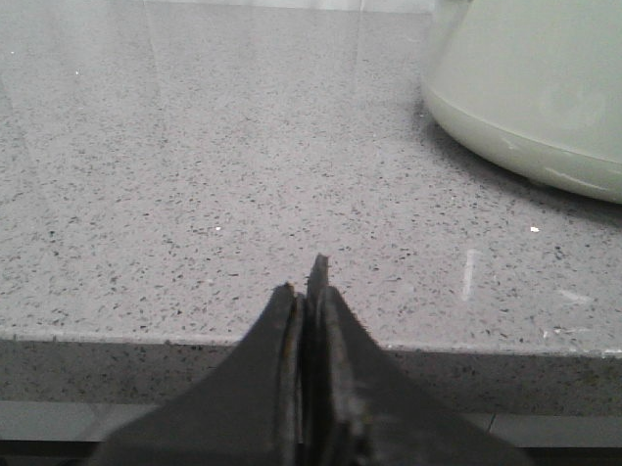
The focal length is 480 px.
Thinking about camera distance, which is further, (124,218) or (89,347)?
(124,218)

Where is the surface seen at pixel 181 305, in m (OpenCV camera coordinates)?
(-0.051, 0.029, 0.192)

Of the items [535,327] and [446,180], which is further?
[446,180]

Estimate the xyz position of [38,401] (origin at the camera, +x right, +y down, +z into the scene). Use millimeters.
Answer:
(-106, 66, 192)

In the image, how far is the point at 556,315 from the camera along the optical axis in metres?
0.195

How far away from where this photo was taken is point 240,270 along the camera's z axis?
21.0 cm

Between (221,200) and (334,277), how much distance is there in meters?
0.084

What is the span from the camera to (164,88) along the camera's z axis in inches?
15.68

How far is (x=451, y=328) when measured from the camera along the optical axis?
0.615 ft

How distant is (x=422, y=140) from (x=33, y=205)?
0.239 m

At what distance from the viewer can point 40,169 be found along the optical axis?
27.7 centimetres

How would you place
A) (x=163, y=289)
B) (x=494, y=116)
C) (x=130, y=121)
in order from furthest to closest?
1. (x=130, y=121)
2. (x=494, y=116)
3. (x=163, y=289)

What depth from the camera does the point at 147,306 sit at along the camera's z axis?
191 mm

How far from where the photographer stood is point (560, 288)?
8.21 inches

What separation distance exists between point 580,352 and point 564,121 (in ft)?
0.370

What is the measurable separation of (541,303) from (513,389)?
3.7cm

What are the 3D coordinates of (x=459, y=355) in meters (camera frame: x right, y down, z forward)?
(0.054, 0.045, 0.179)

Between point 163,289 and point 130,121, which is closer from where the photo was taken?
point 163,289

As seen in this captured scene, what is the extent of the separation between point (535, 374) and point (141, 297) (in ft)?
0.507

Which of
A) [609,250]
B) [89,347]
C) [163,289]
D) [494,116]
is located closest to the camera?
[89,347]

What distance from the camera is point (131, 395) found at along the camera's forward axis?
0.190m

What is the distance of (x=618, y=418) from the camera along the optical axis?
19.5 cm

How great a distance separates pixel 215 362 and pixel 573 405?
139mm
